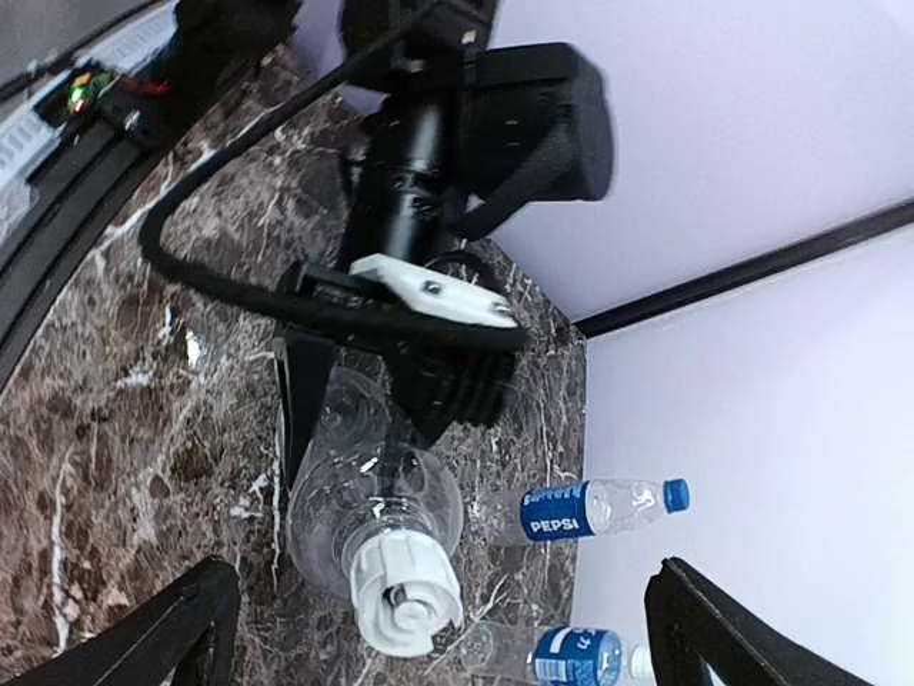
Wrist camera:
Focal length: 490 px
The blue-labelled bottle seen at (601, 506) would vanish from the frame earliest under a pan in which direction, right or left?
left
For a narrow frame that holds only half the photo, left or right, which half should go in so the blue-labelled bottle seen at (601, 506) is excluded?
left
From the camera's view, which side of the blue cap seen at (677, 499), right or left, is nearer to the gripper?
left
